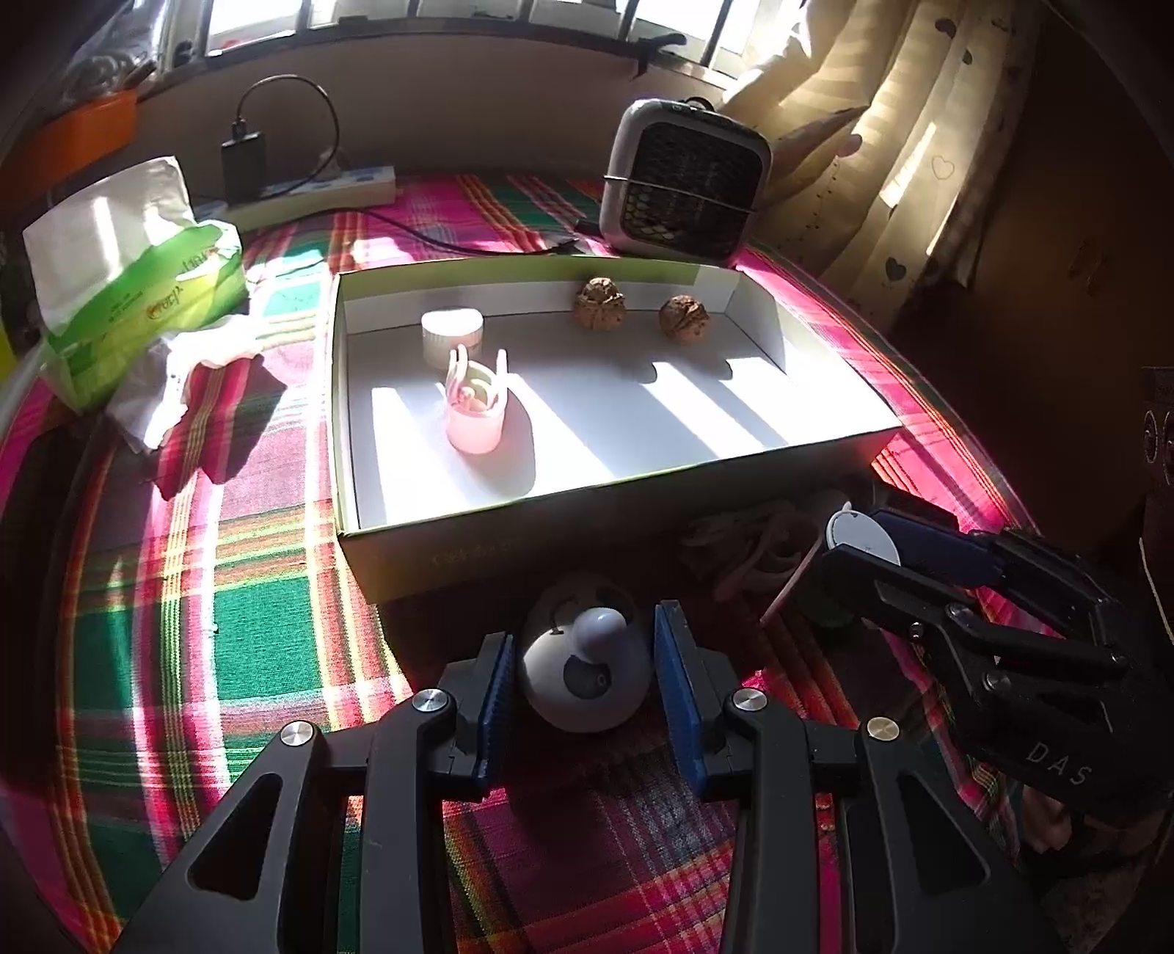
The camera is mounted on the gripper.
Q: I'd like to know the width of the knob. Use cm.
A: About 1.3 centimeters
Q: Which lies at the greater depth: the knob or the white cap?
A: The white cap
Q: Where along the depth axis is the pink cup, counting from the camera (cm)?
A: About 14.9 centimeters
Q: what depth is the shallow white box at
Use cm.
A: About 11.6 centimeters
